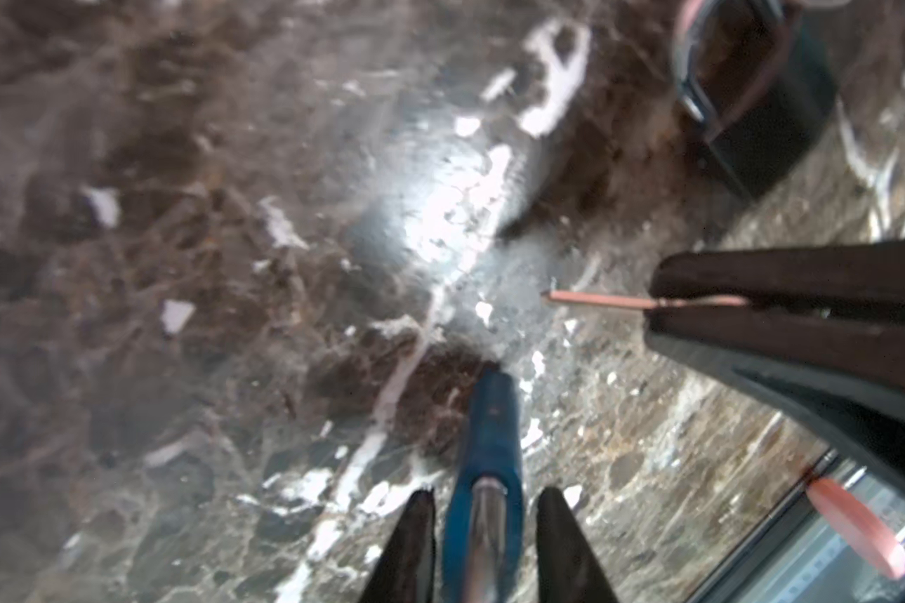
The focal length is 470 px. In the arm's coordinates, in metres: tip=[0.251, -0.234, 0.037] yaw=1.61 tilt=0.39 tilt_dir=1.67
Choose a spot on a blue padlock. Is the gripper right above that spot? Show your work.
Blue padlock: at (490, 421)
Where the gripper would land: (435, 419)
Error right in the picture ≈ 0.006 m
Error up in the picture ≈ 0.016 m
Picture right, in the arm's axes = (cos(yaw), sin(yaw)) = (cos(1.61), sin(1.61)) = (-0.039, 0.999)
Picture up, in the arm's axes = (-sin(yaw), cos(yaw)) = (-0.999, -0.039)
Move = error right × picture right + error up × picture up = 0.006 × (-0.039, 0.999) + 0.016 × (-0.999, -0.039) = (-0.016, 0.005) m
Goal = tip + move = (0.251, -0.234) + (-0.016, 0.005) = (0.235, -0.229) m
Distance to move = √((-0.016)² + 0.005²) = 0.017 m
Lined up (within 0.02 m)? 0.017 < 0.02, so yes
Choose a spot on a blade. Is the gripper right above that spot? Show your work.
Blade: at (595, 298)
Where the gripper would land: (435, 419)
Error right in the picture ≈ 0.038 m
Error up in the picture ≈ 0.029 m
Picture right, in the arm's axes = (cos(yaw), sin(yaw)) = (cos(1.61), sin(1.61)) = (-0.039, 0.999)
Picture up, in the arm's axes = (-sin(yaw), cos(yaw)) = (-0.999, -0.039)
Move = error right × picture right + error up × picture up = 0.038 × (-0.039, 0.999) + 0.029 × (-0.999, -0.039) = (-0.030, 0.037) m
Goal = tip + move = (0.251, -0.234) + (-0.030, 0.037) = (0.221, -0.197) m
Distance to move = √((-0.030)² + 0.037²) = 0.048 m
Lined up (within 0.02 m)? 0.048 ≥ 0.02, so no
